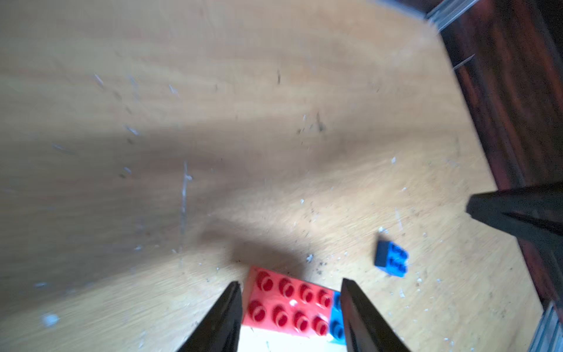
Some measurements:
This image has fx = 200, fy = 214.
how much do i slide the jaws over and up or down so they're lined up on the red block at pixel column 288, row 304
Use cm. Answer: Jog 0.0 cm right and 4.3 cm down.
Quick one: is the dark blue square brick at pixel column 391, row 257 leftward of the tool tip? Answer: no
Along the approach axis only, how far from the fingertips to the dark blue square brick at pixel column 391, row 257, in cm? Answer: Estimated 11.2 cm.
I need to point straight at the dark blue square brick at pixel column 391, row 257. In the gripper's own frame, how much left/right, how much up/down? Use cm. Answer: Shift 12.7 cm right and 10.2 cm down.
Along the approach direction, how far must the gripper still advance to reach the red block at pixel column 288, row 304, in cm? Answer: That'd be 2.0 cm.
